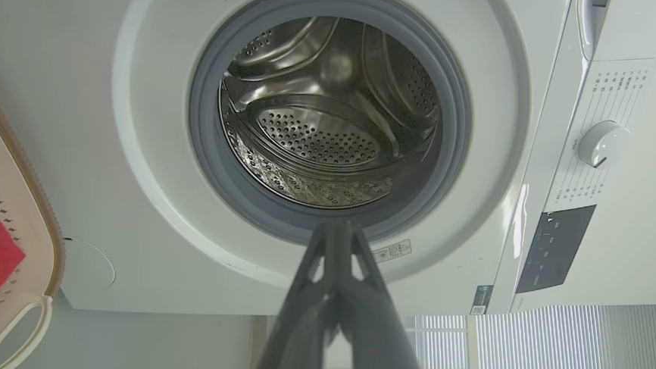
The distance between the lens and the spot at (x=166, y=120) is 18.6 inches.
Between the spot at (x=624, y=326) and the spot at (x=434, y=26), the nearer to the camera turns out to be the spot at (x=434, y=26).
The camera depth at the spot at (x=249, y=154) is 20.3 inches.
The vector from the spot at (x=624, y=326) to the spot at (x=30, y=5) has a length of 93.7 inches.
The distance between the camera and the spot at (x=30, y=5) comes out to 15.8 inches.
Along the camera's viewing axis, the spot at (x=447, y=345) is 72.6 inches out.
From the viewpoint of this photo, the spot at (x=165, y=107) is 18.3 inches away.
